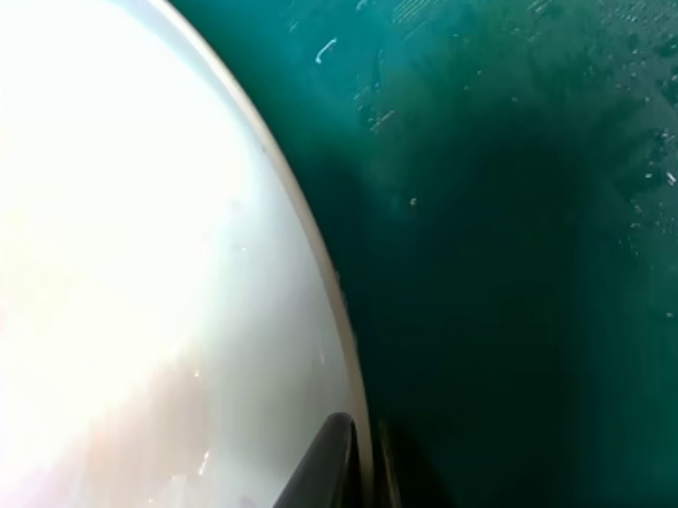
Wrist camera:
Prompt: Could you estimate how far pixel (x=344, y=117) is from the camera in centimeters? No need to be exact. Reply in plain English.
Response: Pixel (x=344, y=117) is at a depth of 10 centimeters.

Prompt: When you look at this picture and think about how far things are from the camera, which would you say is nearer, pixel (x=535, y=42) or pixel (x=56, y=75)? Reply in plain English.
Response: In this photo, of pixel (x=535, y=42) and pixel (x=56, y=75), the one closer to the camera is pixel (x=535, y=42).

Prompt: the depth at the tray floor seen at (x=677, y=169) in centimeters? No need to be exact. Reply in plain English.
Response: The z-distance from the camera to the tray floor seen at (x=677, y=169) is 9 centimeters.

